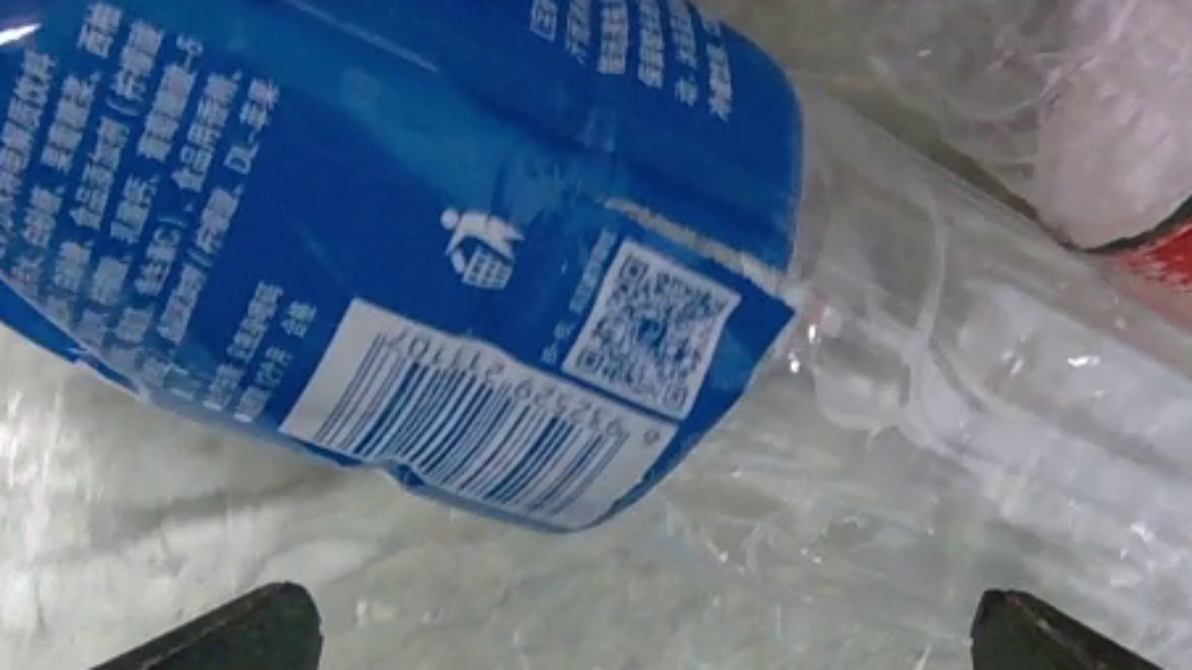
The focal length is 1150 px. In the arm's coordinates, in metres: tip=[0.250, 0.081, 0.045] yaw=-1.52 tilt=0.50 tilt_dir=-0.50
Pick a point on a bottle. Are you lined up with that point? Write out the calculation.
Bottle: pixel (367, 172)
Going straight down, the gripper lands at: (583, 482)
Gap right in the image ≈ -0.028 m
Gap up in the image ≈ 0.062 m
Image right, in the arm's axes = (cos(yaw), sin(yaw)) = (cos(-1.52), sin(-1.52)) = (0.051, -0.999)
Image up, in the arm's axes = (-sin(yaw), cos(yaw)) = (0.999, 0.051)
Move = gap right × image right + gap up × image up = -0.028 × (0.051, -0.999) + 0.062 × (0.999, 0.051) = (0.061, 0.031) m
New position = tip + move = (0.250, 0.081) + (0.061, 0.031) = (0.311, 0.112) m
Length of the move = √(0.061² + 0.031²) = 0.068 m
Lined up (within 0.02 m)? 0.068 ≥ 0.02, so no
